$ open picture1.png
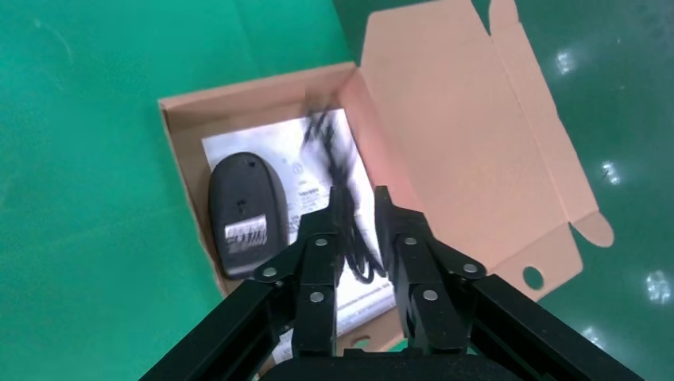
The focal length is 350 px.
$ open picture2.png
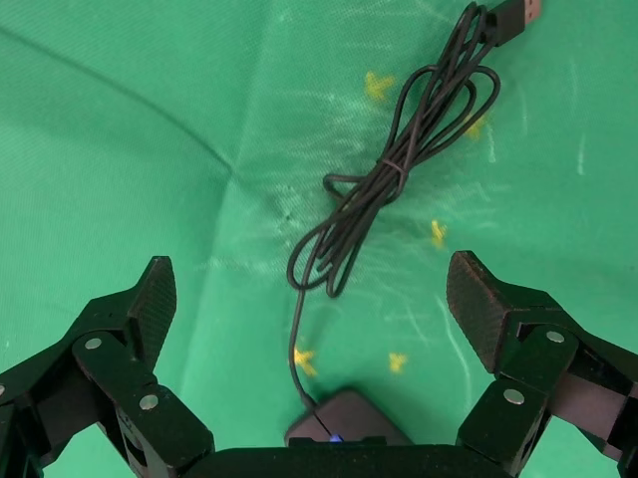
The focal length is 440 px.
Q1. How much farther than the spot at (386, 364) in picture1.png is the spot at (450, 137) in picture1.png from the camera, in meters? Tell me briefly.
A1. Roughly 0.291 m.

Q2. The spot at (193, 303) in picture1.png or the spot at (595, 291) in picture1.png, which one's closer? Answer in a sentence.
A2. That would be the spot at (193, 303) in picture1.png.

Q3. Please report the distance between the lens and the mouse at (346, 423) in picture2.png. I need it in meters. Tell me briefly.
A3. Depth: 0.252 m.

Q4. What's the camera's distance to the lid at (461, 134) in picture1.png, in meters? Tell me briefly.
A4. Looks like 0.363 m.

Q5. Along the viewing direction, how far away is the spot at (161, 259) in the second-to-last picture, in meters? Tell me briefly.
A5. 0.279 m, roughly.

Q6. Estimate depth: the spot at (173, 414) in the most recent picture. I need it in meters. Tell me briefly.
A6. Roughly 0.076 m from the viewpoint.

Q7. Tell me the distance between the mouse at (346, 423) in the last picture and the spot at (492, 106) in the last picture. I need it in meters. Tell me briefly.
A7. Approximately 0.190 m.

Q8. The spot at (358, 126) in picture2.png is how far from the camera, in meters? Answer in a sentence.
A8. It's 0.210 m away.

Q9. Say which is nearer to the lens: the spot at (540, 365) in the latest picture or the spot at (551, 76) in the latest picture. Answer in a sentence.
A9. The spot at (540, 365) in the latest picture sits closer.

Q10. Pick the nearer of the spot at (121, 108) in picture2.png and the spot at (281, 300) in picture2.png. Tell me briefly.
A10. The spot at (121, 108) in picture2.png, it seems.

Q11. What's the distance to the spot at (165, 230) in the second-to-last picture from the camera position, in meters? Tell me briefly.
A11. Somewhere near 0.285 m.

